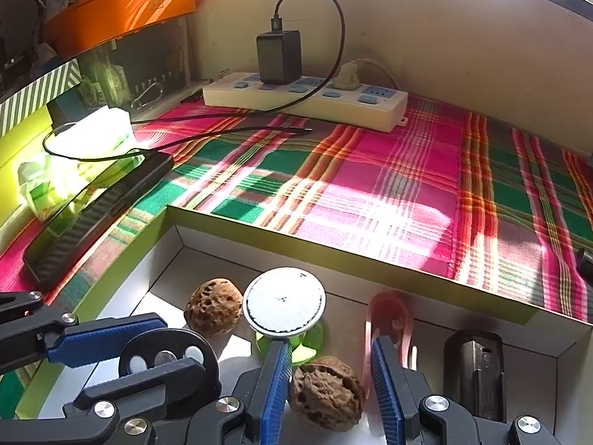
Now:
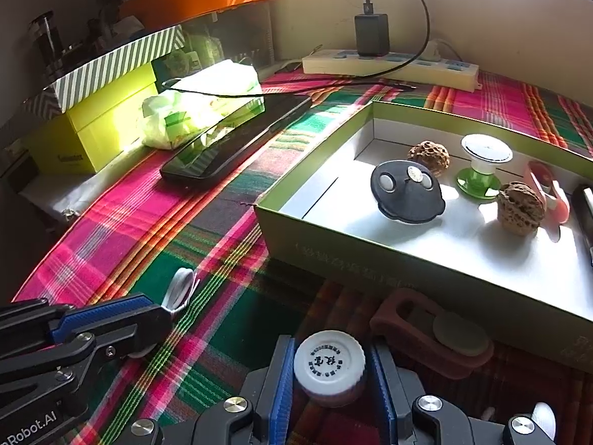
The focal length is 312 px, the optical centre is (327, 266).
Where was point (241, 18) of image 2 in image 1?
[154, 38]
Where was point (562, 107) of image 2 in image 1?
[515, 147]
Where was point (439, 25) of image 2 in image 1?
[372, 39]
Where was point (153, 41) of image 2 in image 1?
[42, 85]
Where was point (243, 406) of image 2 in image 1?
on the gripper
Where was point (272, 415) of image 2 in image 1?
on the gripper
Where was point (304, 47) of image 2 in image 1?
[223, 66]
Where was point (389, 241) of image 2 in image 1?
hidden
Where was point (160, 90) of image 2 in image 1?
[57, 133]
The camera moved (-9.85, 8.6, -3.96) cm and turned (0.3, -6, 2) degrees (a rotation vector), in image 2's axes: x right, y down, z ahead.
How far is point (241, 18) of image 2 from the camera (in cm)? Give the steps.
Match in image 1: (154, 38)
Lens distortion: too large to triangulate
Depth by eye ≈ 37.7 cm
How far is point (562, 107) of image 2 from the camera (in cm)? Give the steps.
Match in image 1: (515, 147)
Lens distortion: too large to triangulate
Depth by eye ≈ 31.0 cm
